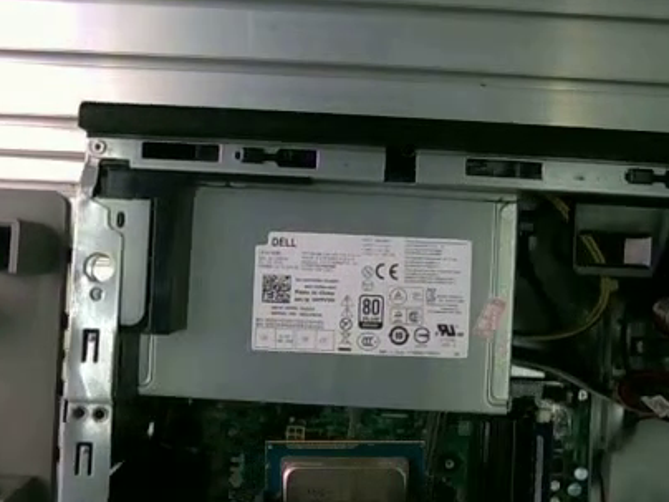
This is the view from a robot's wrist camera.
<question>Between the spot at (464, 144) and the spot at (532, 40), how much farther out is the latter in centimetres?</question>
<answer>17.8</answer>
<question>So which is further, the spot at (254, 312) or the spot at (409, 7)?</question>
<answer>spot at (409, 7)</answer>
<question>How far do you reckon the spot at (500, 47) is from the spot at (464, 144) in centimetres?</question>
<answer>20.6</answer>
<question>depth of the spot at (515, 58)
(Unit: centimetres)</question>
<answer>40.3</answer>
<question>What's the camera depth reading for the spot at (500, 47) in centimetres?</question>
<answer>40.3</answer>
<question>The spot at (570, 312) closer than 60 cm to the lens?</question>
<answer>yes</answer>
